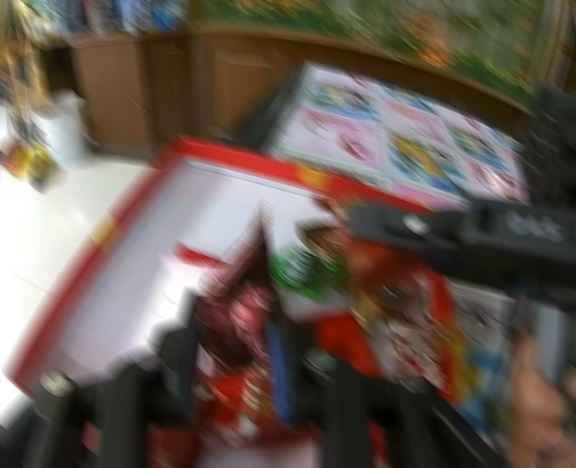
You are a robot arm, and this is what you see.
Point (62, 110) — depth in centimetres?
Around 122.2 cm
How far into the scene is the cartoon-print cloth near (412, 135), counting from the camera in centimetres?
Around 47.2 cm
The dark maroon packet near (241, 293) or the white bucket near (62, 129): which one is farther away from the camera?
The white bucket
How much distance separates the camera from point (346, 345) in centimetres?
Around 18.1 cm
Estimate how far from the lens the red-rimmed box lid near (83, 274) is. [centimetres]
Around 17.1 cm
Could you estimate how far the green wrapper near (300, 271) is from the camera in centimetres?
Around 20.7 cm
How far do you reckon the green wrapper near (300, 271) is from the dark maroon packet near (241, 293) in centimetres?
Around 10.2 cm
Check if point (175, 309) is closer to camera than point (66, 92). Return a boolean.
True
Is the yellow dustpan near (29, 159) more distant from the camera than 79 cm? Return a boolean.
True
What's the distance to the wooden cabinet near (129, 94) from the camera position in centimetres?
Around 123.2 cm
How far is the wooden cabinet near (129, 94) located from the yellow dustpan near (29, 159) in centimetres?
Around 86.5 cm
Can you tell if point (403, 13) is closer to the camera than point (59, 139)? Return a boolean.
True
